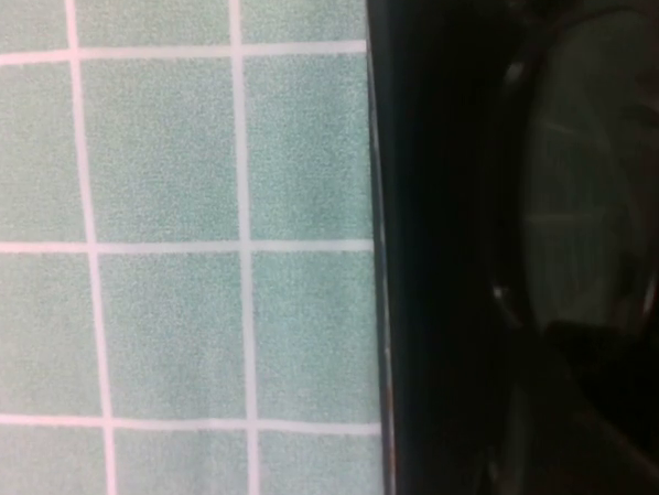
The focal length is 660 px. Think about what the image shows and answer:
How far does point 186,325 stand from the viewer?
173 millimetres

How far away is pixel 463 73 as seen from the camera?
130 mm

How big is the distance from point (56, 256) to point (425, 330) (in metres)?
0.10

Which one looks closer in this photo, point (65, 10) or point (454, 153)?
point (454, 153)

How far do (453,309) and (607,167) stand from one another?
3.9cm

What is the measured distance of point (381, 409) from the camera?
0.558 feet

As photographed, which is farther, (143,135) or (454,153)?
(143,135)

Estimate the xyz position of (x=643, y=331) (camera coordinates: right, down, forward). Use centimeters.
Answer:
(5.7, 1.5, 12.2)

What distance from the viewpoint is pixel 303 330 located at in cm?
17.0

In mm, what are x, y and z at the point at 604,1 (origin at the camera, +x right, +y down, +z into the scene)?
(51, -45, 124)

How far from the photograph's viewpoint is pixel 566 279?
128mm

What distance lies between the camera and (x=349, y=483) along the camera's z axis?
17.3 cm

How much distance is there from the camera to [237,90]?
0.17 m

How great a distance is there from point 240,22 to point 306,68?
2.0cm

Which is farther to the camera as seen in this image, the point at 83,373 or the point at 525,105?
the point at 83,373

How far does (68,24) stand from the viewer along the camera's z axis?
0.548 feet
